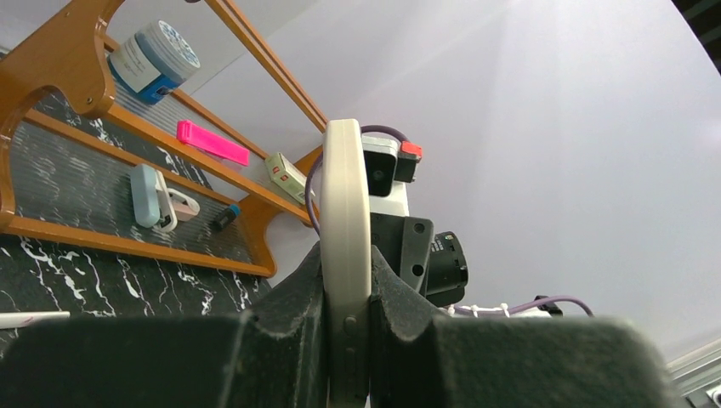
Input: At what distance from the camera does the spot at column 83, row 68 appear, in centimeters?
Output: It's roughly 33.2 cm from the lens.
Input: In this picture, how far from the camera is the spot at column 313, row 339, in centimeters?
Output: Roughly 7.3 cm.
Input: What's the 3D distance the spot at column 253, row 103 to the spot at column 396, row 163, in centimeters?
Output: They're about 64.2 cm apart.
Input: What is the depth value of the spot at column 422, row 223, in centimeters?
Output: Its depth is about 26.2 cm.
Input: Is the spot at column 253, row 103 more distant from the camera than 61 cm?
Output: Yes.
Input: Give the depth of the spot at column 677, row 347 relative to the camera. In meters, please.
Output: Maybe 0.688 m.
